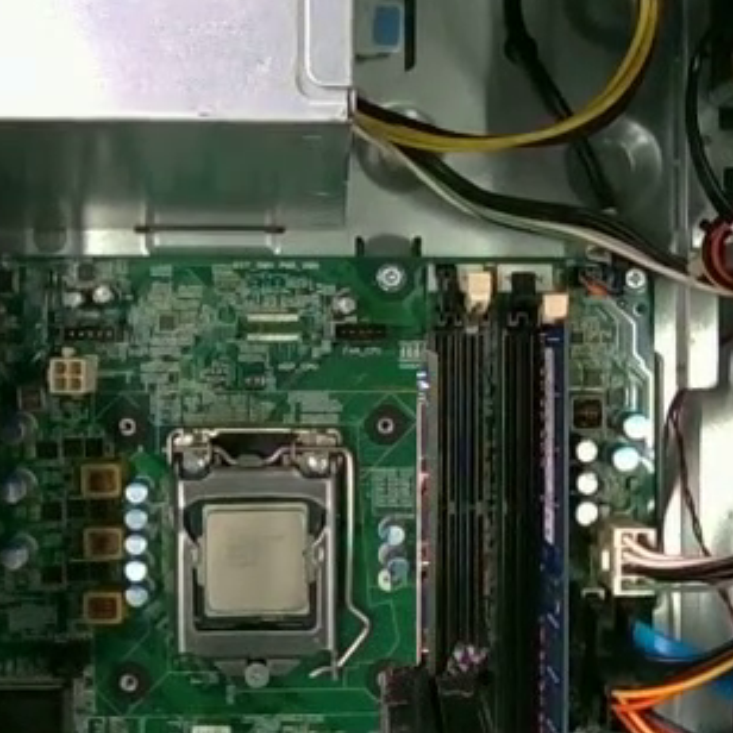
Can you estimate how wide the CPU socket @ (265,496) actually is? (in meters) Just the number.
0.05
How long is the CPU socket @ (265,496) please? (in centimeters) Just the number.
7
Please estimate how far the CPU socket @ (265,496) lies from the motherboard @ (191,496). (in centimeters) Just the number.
2
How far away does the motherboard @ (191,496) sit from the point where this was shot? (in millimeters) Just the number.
271
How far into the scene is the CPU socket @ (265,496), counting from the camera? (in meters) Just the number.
0.27
